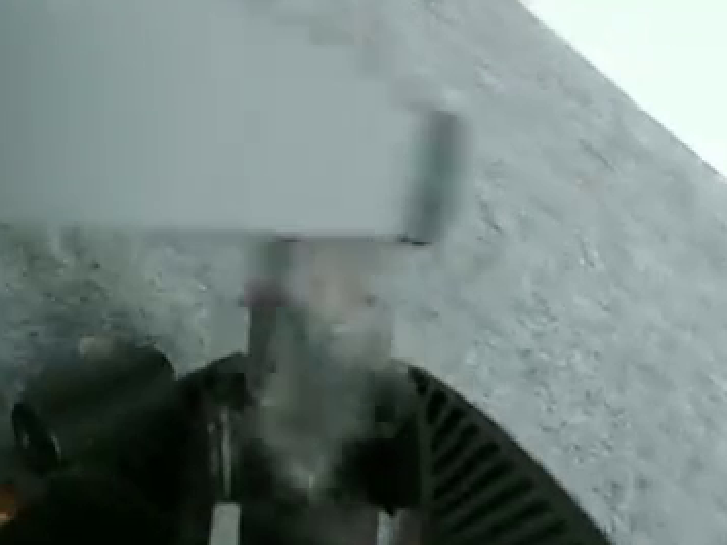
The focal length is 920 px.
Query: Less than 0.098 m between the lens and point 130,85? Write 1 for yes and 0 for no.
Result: 1
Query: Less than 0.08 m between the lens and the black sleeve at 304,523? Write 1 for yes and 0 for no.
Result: 0
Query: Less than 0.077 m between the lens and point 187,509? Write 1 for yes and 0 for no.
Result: 0
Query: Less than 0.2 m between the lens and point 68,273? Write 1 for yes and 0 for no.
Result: 0
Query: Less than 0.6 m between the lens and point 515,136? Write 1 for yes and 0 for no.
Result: 1
